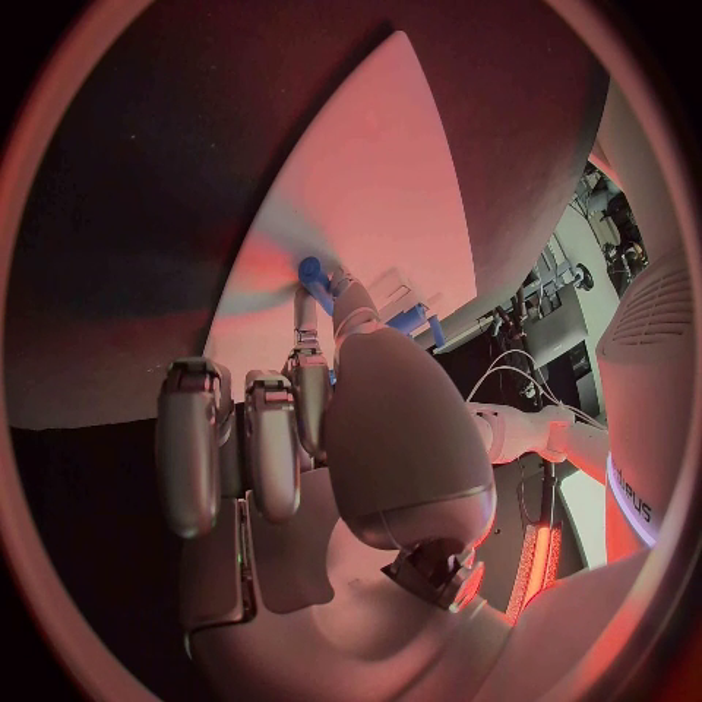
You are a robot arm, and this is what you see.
Can you tell how far the board at pixel (373, 176) is from the camera?
Approximately 76 mm
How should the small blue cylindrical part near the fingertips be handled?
It should be grasped gently between the thumb and a finger, without pressing hard against the pale surface beneath it.
Pick the farther one: point (476, 294) or point (242, 296).
Point (476, 294)
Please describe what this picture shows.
A robotic hand reaches toward small blue parts on a pale, pointed panel under reddish light, with cables and equipment in the background.
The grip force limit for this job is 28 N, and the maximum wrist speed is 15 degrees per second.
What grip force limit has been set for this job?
The grip force limit is 28 N.
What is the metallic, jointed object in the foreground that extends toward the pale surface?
A robotic hand
